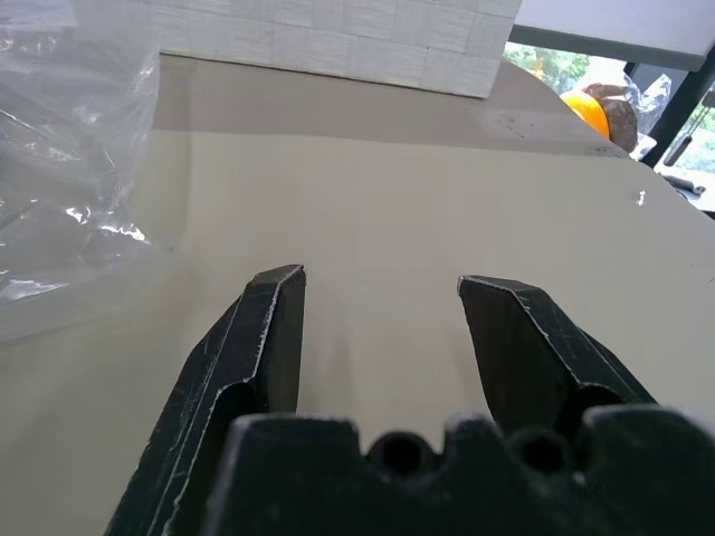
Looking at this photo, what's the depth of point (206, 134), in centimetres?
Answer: 21.2
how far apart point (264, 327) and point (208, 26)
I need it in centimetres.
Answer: 26.5
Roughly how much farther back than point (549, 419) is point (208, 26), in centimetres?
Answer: 20.1
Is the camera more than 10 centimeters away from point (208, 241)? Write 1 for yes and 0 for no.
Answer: 1
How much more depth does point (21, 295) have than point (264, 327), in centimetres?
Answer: 4.7
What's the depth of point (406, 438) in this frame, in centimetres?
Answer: 5.6
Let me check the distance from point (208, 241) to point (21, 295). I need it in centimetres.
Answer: 5.6
